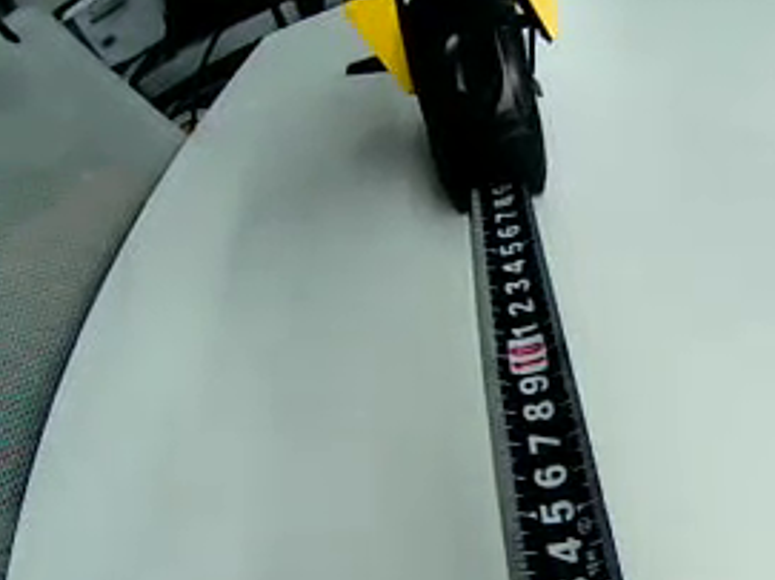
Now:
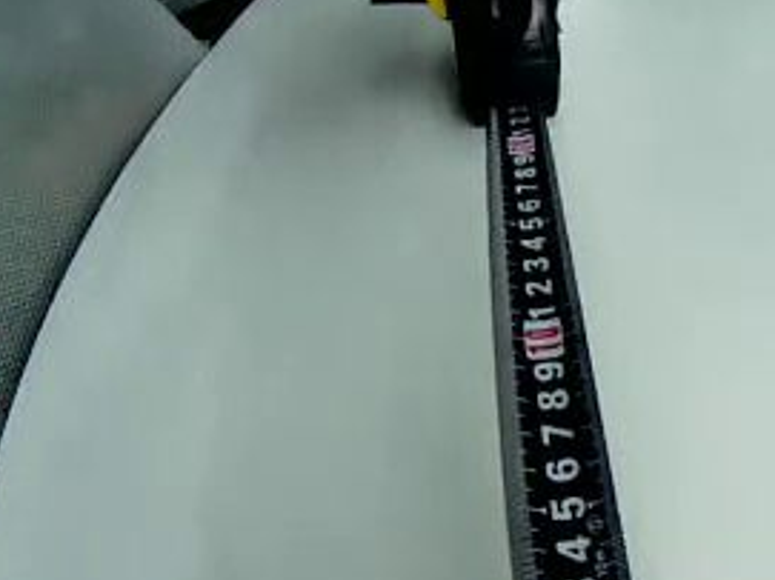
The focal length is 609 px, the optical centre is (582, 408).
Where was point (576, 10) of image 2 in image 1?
[559, 59]
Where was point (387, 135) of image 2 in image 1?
[372, 221]
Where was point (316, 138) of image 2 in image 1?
[299, 228]
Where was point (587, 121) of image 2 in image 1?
[582, 186]
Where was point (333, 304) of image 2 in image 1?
[326, 421]
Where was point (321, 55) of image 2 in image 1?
[301, 133]
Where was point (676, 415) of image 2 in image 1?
[705, 528]
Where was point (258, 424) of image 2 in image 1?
[260, 559]
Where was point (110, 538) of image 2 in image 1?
out of view
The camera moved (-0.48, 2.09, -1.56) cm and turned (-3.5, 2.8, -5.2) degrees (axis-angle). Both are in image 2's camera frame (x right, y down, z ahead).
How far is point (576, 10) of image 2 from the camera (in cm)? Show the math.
Match in image 1: (559, 59)
Lens distortion: too large to triangulate
Depth ~ 31.3 cm
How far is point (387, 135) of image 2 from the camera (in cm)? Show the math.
Match in image 1: (372, 221)
Lens distortion: too large to triangulate
Depth ~ 24.6 cm
